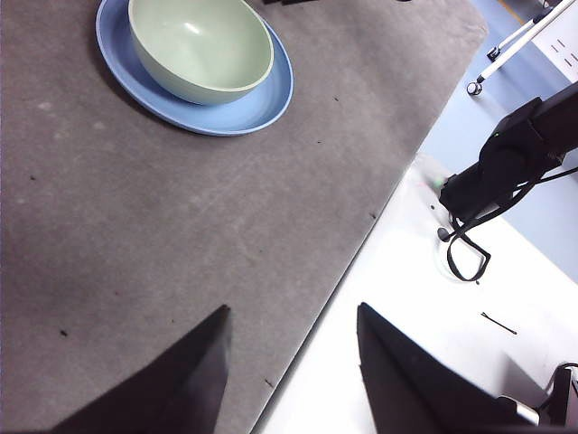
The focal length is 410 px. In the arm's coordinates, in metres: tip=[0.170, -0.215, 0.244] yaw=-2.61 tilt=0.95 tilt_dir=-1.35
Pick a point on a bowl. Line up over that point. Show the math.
Bowl: pixel (205, 49)
Where the gripper would land: (176, 402)
Error right in the picture ~ -0.023 m (measured parallel to the ground, though from here the point appears right of the landing spot)
Error up in the picture ~ 0.354 m
Picture right, in the arm's axes = (cos(yaw), sin(yaw)) = (cos(-2.61), sin(-2.61)) = (-0.862, -0.507)
Picture up, in the arm's axes = (-sin(yaw), cos(yaw)) = (0.507, -0.862)
Move = error right * picture right + error up * picture up = -0.023 * (-0.862, -0.507) + 0.354 * (0.507, -0.862) = (0.199, -0.293) m
New position = tip + move = (0.170, -0.215) + (0.199, -0.293) = (0.369, -0.508) m
Length of the move = sqrt(0.199**2 + (-0.293)**2) = 0.354 m
Lined up already (within 0.02 m)? 0.354 >= 0.02, so no
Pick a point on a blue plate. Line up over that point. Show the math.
Blue plate: pixel (254, 112)
Where the gripper would land: (176, 402)
Error right in the picture ~ 0.038 m
Error up in the picture ~ 0.285 m
Picture right, in the arm's axes = (cos(yaw), sin(yaw)) = (cos(-2.61), sin(-2.61)) = (-0.862, -0.507)
Picture up, in the arm's axes = (-sin(yaw), cos(yaw)) = (0.507, -0.862)
Move = error right * picture right + error up * picture up = 0.038 * (-0.862, -0.507) + 0.285 * (0.507, -0.862) = (0.112, -0.265) m
New position = tip + move = (0.170, -0.215) + (0.112, -0.265) = (0.282, -0.480) m
Length of the move = sqrt(0.112**2 + (-0.265)**2) = 0.288 m
Lined up already (within 0.02 m)? 0.288 >= 0.02, so no
